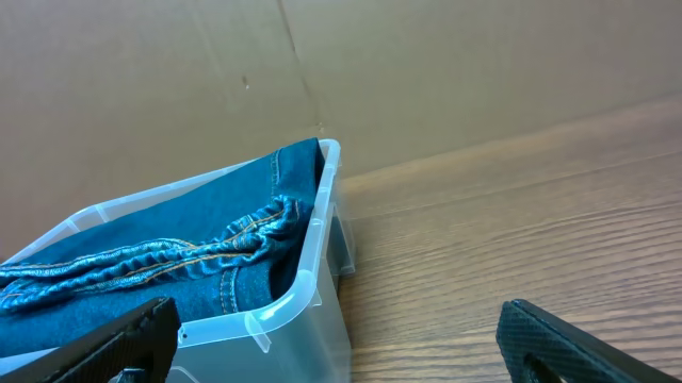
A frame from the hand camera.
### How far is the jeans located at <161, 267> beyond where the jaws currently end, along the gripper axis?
0.129 m.

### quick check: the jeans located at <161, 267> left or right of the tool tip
Left.

